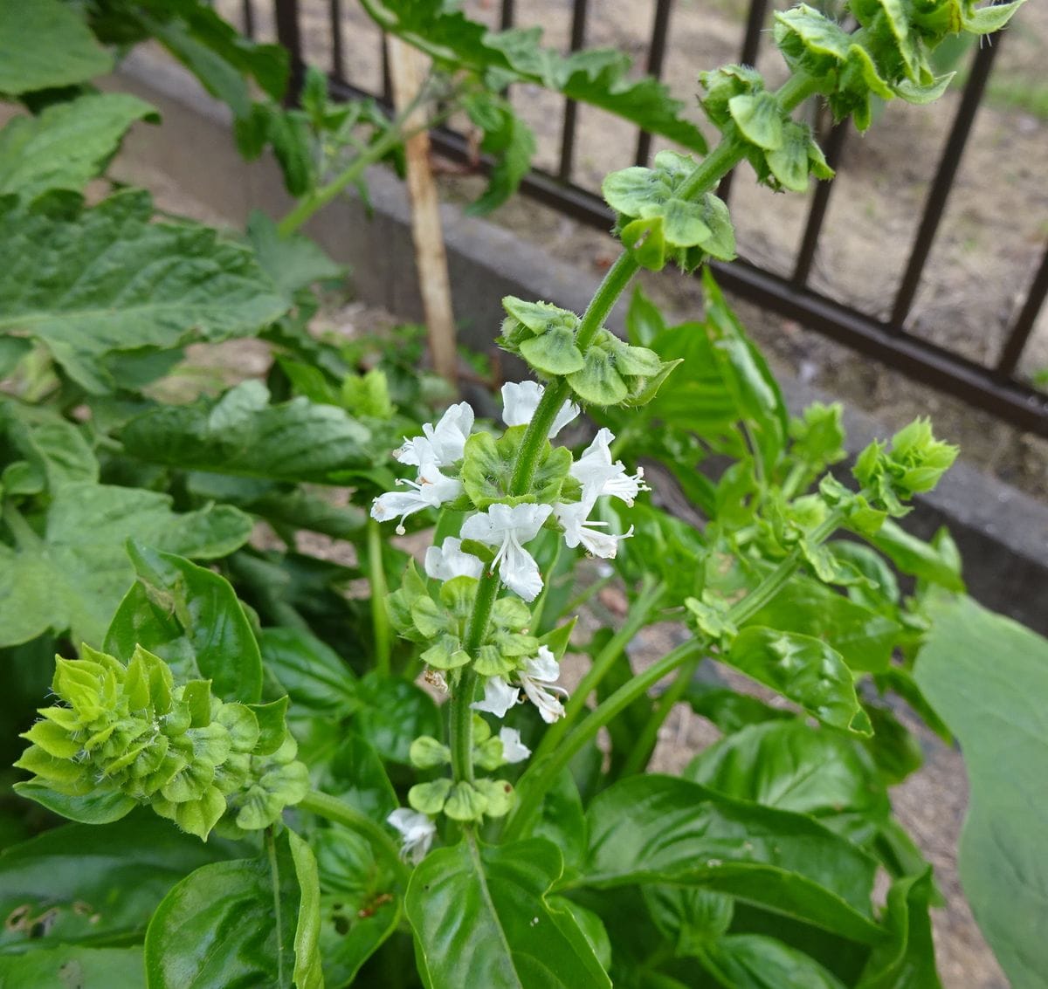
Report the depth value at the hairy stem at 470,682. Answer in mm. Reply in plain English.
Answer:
The hairy stem at 470,682 has a depth from the camera of 279 millimetres.
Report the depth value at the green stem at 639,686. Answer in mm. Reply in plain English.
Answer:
The green stem at 639,686 has a depth from the camera of 342 millimetres.
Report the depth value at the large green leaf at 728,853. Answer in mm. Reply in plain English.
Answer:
The large green leaf at 728,853 has a depth from the camera of 331 millimetres.
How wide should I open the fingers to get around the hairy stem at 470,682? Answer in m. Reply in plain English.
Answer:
A gripper closing on the hairy stem at 470,682 needs an opening of about 0.003 metres.
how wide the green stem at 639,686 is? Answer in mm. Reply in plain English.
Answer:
The breadth of the green stem at 639,686 is about 4 millimetres.
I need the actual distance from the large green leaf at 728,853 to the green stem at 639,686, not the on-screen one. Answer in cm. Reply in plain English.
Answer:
The large green leaf at 728,853 and the green stem at 639,686 sit about 4.2 centimetres from each other.
